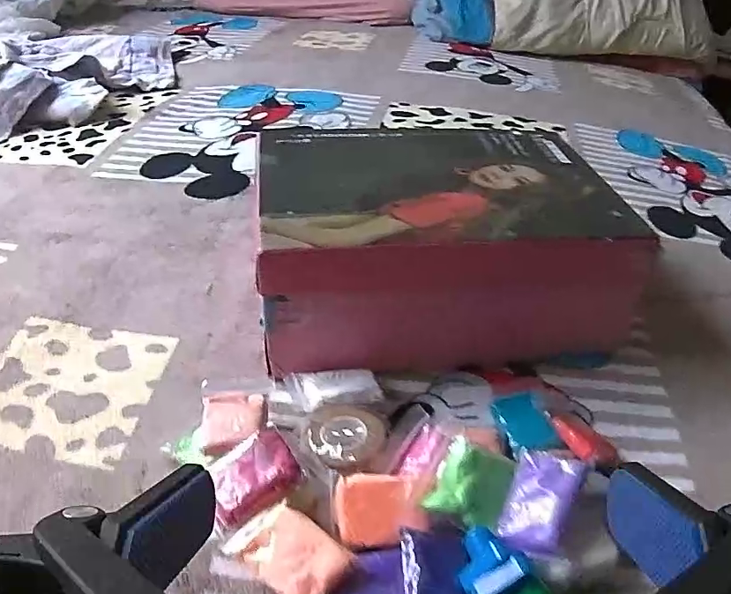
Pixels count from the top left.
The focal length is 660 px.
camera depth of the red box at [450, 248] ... 16.7 inches
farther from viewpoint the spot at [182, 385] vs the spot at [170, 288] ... The spot at [170, 288]
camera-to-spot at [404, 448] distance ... 15.0 inches
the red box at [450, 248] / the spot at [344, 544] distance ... 7.8 inches
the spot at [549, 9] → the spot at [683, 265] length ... 33.0 inches
